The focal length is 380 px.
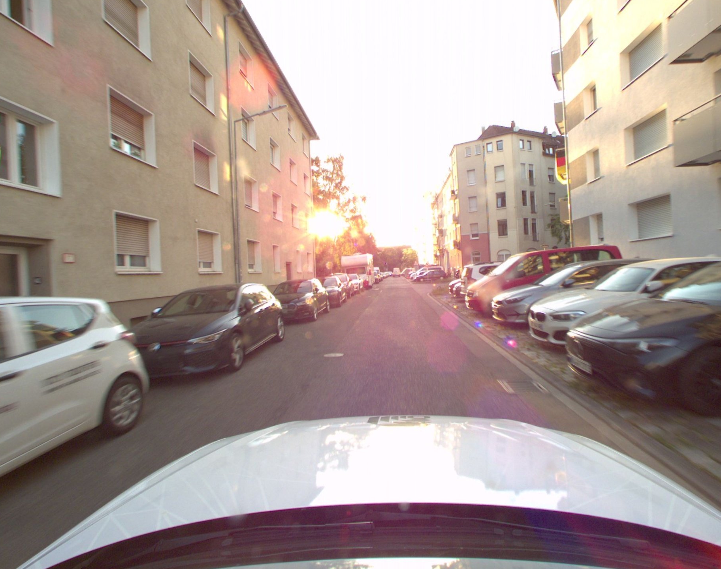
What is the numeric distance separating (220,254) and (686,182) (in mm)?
16169

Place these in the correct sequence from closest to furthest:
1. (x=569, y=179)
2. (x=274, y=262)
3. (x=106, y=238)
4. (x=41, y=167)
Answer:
(x=41, y=167) → (x=106, y=238) → (x=569, y=179) → (x=274, y=262)

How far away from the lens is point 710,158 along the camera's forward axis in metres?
9.16

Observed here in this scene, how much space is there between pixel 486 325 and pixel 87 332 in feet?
26.7

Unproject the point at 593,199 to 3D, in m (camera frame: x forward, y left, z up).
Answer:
(15.67, -10.16, 3.63)

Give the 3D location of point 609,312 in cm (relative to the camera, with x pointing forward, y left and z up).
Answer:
(441, -304, -34)

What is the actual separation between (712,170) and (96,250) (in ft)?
51.8

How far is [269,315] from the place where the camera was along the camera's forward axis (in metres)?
8.26

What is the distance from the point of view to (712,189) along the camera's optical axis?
953cm

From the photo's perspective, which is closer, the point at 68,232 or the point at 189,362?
the point at 189,362

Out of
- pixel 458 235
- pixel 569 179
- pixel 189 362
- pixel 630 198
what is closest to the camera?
pixel 189 362

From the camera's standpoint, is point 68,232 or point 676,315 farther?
point 68,232

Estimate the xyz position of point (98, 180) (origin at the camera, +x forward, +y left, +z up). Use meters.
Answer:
(9.55, 6.13, 2.45)

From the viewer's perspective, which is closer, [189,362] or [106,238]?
[189,362]

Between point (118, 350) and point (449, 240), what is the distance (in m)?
60.2

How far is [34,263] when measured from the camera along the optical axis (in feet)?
27.2

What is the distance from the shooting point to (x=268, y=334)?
8292 mm

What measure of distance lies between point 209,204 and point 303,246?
14.2 m

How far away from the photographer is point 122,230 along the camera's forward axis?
10723mm

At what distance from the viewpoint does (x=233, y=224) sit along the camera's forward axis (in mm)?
16989

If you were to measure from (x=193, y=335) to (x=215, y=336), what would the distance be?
0.36 metres

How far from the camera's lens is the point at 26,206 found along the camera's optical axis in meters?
7.78

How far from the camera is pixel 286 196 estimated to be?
2505 centimetres
